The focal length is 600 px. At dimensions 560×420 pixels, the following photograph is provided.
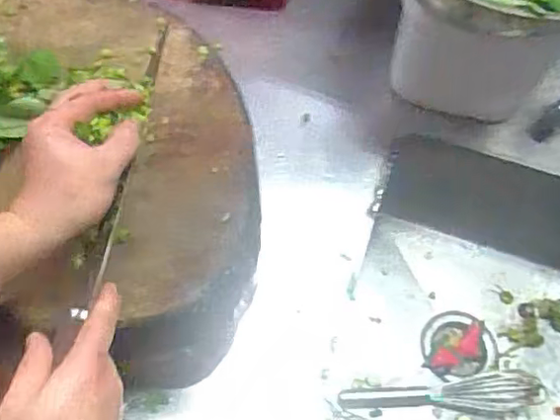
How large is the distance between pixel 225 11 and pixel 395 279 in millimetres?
522

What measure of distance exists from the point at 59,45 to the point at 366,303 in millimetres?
614

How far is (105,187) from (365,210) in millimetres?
466

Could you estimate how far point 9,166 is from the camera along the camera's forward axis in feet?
1.88

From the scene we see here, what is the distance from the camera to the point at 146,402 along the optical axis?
0.67m

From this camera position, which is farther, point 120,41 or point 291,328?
point 291,328

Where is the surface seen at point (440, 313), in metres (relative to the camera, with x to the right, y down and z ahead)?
(0.266, 0.173, 1.019)

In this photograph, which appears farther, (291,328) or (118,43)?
(291,328)

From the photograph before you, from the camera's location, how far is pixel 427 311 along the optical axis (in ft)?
3.33

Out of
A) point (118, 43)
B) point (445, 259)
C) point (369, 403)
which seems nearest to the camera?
point (118, 43)

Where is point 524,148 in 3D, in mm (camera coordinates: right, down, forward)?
(349, -87, 895)

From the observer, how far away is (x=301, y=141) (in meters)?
0.84

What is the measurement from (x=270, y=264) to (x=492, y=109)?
0.40m

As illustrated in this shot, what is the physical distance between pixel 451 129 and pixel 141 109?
1.849ft

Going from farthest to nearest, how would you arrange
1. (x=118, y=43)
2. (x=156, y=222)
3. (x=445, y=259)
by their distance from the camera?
(x=445, y=259) → (x=118, y=43) → (x=156, y=222)

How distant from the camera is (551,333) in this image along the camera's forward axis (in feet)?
3.30

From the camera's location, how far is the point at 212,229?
1.837ft

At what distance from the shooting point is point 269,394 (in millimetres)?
703

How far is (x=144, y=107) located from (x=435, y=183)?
61.2 cm

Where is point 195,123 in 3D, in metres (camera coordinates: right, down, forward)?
(-0.088, -0.090, 0.613)

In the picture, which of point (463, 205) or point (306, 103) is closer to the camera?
point (306, 103)

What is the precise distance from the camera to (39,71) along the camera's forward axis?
630 mm

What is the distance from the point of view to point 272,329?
73.5 centimetres
